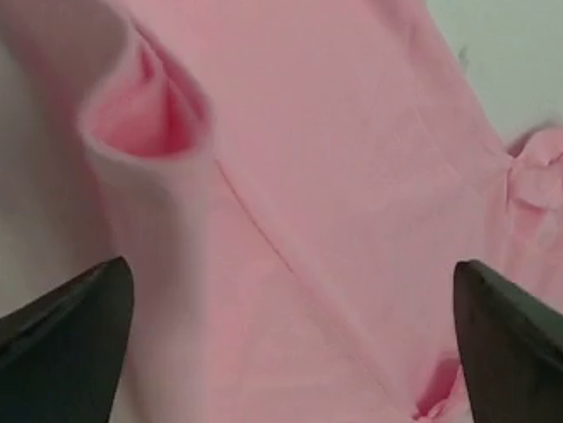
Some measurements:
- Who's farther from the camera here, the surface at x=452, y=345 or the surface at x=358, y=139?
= surface at x=452, y=345
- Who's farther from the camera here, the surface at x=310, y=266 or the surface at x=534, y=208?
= surface at x=534, y=208
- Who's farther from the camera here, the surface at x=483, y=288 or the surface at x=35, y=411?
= surface at x=483, y=288
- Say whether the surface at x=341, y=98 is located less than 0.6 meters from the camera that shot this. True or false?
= true
